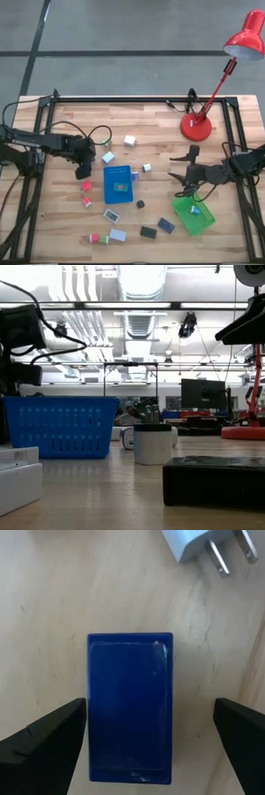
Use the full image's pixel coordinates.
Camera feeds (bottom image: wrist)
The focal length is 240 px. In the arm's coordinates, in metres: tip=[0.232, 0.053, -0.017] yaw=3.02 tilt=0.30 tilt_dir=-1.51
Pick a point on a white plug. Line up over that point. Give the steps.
White plug: pixel (198, 545)
Going straight down, the gripper lands at: (152, 706)
Offset right in the picture: about 0.017 m
Offset up in the picture: about 0.066 m
Picture right, in the arm's axes = (cos(yaw), sin(yaw)) = (cos(3.02), sin(3.02)) = (-0.993, 0.121)
Picture up, in the arm's axes = (-sin(yaw), cos(yaw)) = (-0.121, -0.993)
Move = offset right * picture right + offset up * picture up = 0.017 * (-0.993, 0.121) + 0.066 * (-0.121, -0.993) = (-0.025, -0.063) m
Target = tip + move = (0.232, 0.053) + (-0.025, -0.063) = (0.207, -0.010) m
Distance to move = sqrt((-0.025)^2 + (-0.063)^2) = 0.068 m
Lined up already (within 0.02 m)? 0.068 >= 0.02, so no
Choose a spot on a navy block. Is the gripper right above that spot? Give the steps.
Navy block: pixel (130, 707)
Going straight down, the gripper lands at: (152, 706)
Offset right in the picture: about -0.009 m
Offset up in the picture: about 0.004 m
Picture right, in the arm's axes = (cos(yaw), sin(yaw)) = (cos(3.02), sin(3.02)) = (-0.993, 0.121)
Picture up, in the arm's axes = (-sin(yaw), cos(yaw)) = (-0.121, -0.993)
Move = offset right * picture right + offset up * picture up = -0.009 * (-0.993, 0.121) + 0.004 * (-0.121, -0.993) = (0.008, -0.005) m
Target = tip + move = (0.232, 0.053) + (0.008, -0.005) = (0.240, 0.048) m
Distance to move = sqrt(0.008^2 + (-0.005)^2) = 0.009 m
Lined up (within 0.02 m)? 0.009 < 0.02, so yes
